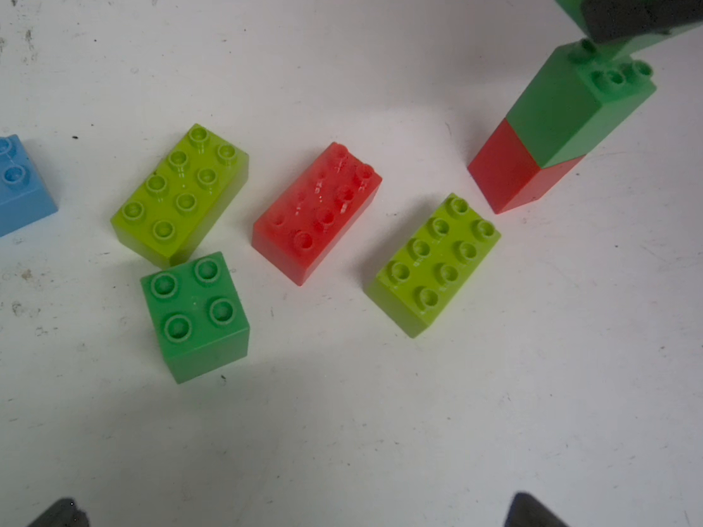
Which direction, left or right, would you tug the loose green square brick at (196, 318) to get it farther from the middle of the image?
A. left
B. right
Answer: A
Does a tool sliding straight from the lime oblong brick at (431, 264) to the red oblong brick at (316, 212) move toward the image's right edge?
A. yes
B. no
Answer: B
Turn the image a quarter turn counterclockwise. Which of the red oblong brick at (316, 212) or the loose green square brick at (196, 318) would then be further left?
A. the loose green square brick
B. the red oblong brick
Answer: B
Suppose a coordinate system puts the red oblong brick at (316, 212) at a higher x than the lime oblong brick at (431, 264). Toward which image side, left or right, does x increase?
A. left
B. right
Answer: A
